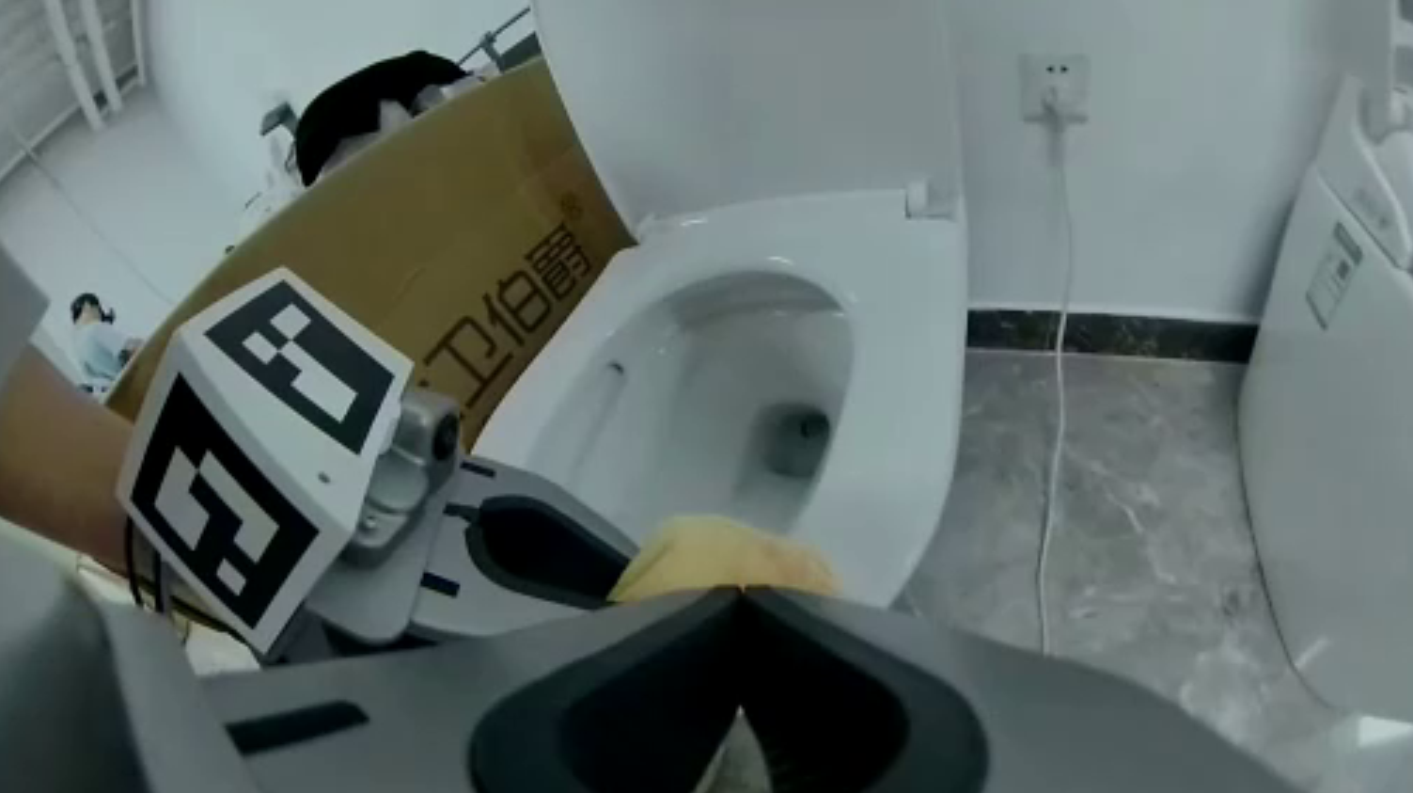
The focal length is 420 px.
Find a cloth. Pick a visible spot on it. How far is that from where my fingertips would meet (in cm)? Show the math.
Where the fingertips would meet: at (713, 582), depth ≈ 10.7 cm
Cloth: at (714, 557), depth ≈ 15.8 cm
Ahead = object depth - fingertip depth = 15.8 - 10.7 = 5.1 cm
Right of the fingertips ≈ -0.3 cm
Down from the fingertips ≈ 1.5 cm
Total distance = √(ahead² + right² + down²) = √(5.1² + (-0.3)² + 1.5²) = 5.3 cm
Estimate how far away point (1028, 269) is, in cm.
58.3
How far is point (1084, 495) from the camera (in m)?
0.499
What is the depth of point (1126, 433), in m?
0.530
